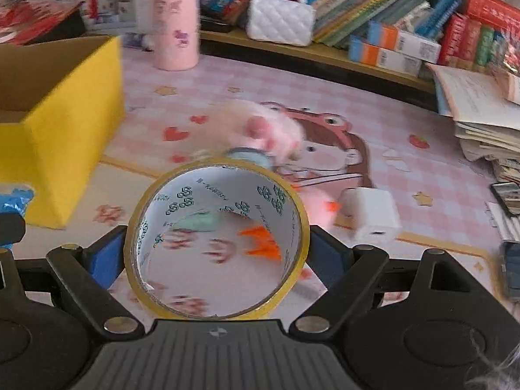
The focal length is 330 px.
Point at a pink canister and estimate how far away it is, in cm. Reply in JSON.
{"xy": [176, 25], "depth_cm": 52.6}
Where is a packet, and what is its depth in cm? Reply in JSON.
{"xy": [3, 201], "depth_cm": 17.1}
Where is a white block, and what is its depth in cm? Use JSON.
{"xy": [374, 212], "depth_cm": 28.0}
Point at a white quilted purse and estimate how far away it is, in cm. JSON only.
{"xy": [280, 18], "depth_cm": 57.6}
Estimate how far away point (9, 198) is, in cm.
17.6
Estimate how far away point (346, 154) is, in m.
0.394
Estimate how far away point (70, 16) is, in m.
0.713
